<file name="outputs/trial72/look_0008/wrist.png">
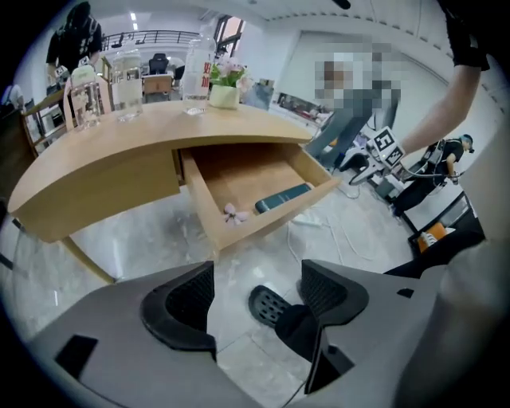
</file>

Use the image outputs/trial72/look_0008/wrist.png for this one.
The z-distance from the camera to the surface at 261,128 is 25.1 cm.
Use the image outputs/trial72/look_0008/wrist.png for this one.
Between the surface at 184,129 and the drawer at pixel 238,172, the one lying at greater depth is the drawer at pixel 238,172.
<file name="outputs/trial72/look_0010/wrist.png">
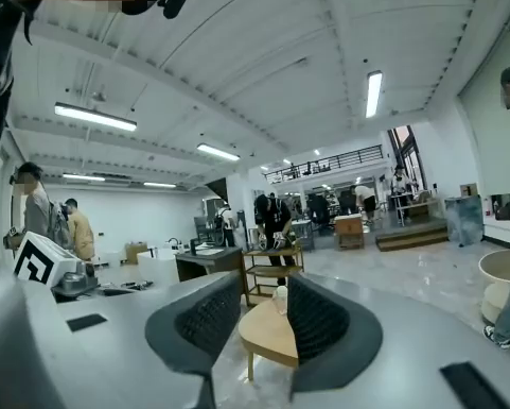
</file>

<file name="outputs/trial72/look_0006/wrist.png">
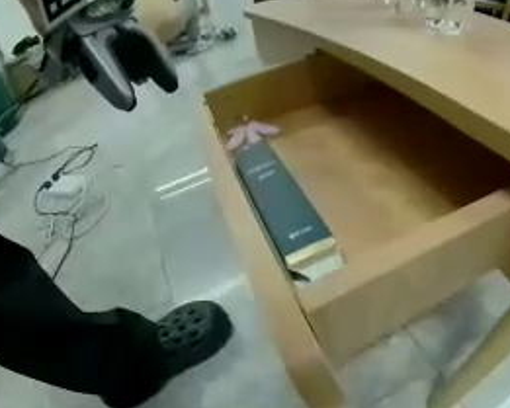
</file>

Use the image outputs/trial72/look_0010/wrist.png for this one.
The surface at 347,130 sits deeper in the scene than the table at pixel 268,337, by 249.5 cm.
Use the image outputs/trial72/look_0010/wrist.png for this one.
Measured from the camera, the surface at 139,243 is 464.1 cm away.
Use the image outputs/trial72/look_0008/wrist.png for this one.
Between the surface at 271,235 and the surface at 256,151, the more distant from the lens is the surface at 271,235.
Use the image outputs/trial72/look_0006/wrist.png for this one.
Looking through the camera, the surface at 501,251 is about 15.9 cm away.
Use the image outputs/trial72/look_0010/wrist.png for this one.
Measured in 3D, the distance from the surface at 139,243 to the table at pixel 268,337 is 552.8 cm.
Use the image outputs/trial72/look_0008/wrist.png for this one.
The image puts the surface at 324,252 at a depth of 59.7 cm.
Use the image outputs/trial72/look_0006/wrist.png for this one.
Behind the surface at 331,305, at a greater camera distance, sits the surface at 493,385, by 19.6 cm.
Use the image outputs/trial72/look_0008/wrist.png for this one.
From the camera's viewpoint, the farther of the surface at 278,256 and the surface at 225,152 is the surface at 278,256.
